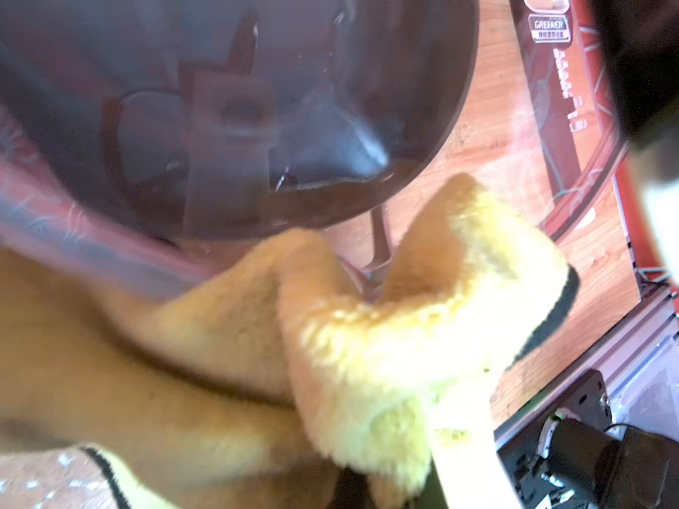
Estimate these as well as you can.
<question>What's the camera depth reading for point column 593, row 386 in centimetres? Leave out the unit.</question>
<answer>37.0</answer>
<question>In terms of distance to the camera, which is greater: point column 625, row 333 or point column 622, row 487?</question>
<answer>point column 625, row 333</answer>
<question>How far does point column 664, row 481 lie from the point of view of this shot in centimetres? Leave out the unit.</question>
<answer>24.5</answer>
